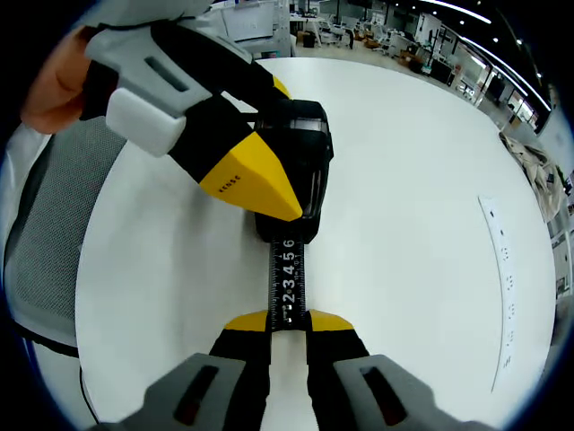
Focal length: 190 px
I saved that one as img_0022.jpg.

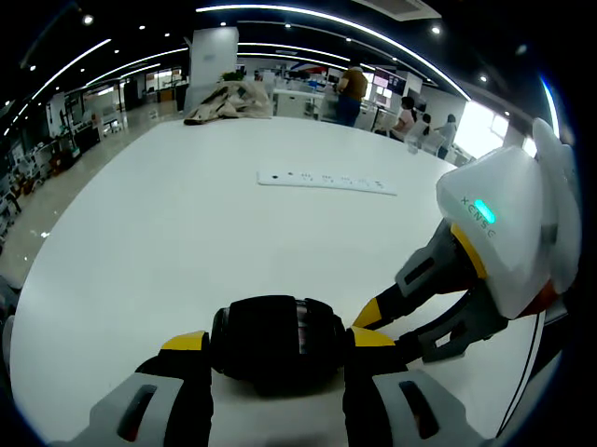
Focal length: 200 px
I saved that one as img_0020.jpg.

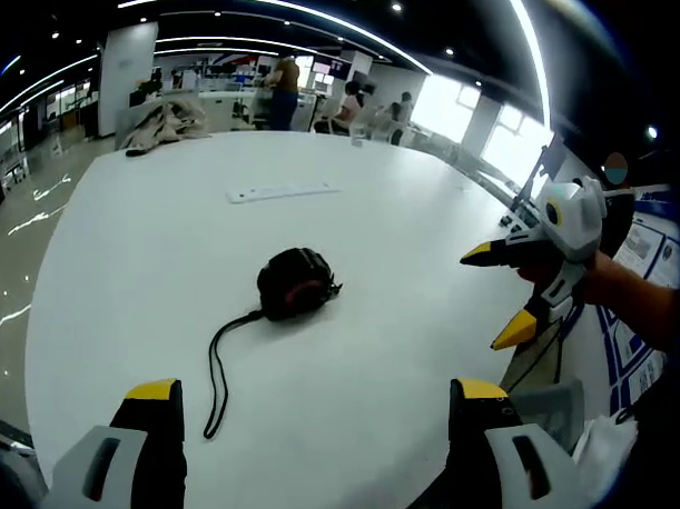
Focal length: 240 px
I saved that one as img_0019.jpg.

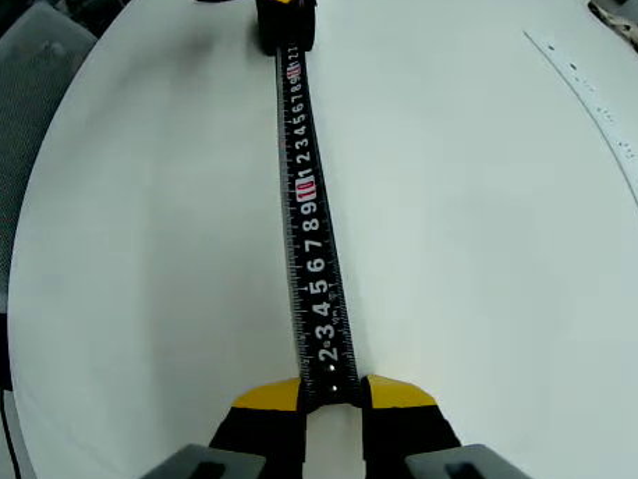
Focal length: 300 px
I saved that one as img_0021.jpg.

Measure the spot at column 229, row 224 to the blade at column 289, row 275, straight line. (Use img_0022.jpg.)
I'd say 71 millimeters.
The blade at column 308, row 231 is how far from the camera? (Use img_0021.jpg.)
The camera is 137 millimeters from the blade at column 308, row 231.
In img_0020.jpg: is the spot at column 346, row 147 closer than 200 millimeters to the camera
No
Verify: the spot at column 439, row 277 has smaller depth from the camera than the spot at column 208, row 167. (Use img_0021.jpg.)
Yes
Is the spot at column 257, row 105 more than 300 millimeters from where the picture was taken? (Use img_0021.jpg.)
No
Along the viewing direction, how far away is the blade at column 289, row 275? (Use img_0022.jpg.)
Its depth is about 118 millimeters.
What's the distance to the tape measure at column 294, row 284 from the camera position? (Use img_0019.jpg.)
Its depth is about 244 millimeters.
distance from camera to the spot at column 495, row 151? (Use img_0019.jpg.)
The depth is 3762 millimeters.
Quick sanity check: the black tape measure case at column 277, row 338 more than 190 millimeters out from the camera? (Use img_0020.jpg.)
No
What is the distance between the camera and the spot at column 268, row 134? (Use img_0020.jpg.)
I'd say 545 millimeters.
